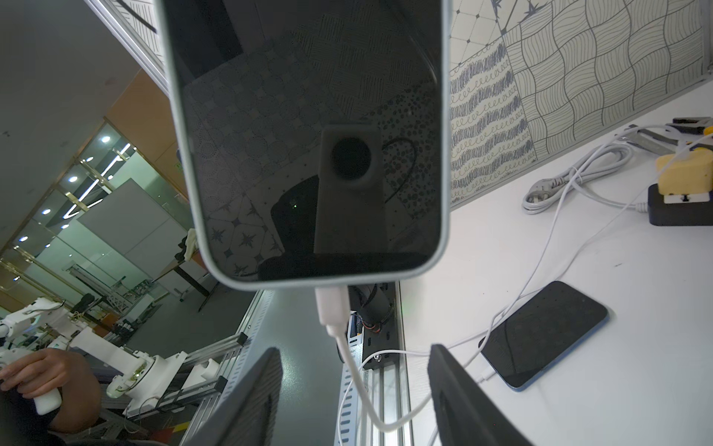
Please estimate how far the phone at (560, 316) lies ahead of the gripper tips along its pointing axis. about 6.9 inches
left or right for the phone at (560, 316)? right
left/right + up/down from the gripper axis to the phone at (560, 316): 10.5 inches right and 6.4 inches down
